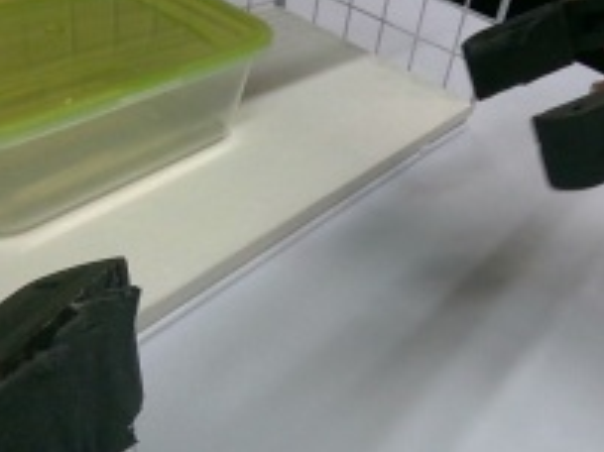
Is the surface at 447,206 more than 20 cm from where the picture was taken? Yes.
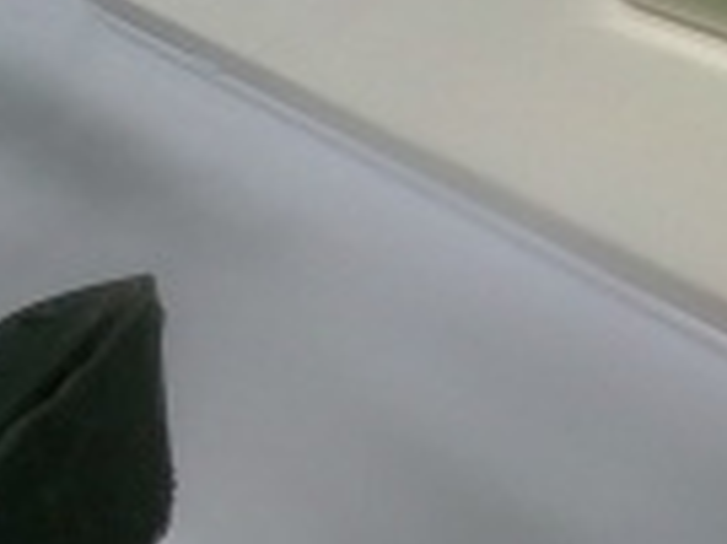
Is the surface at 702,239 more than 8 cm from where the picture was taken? Yes.
